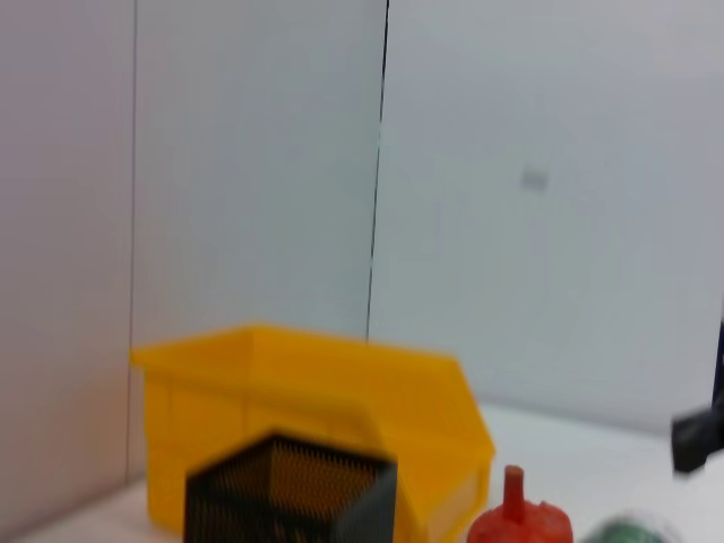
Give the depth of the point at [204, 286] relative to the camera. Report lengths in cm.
61.9
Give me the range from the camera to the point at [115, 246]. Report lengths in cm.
52.7
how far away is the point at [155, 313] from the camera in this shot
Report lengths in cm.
57.0
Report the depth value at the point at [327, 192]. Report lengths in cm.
79.0
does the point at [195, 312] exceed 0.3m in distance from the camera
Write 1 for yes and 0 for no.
1
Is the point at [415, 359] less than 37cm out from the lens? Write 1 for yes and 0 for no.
0
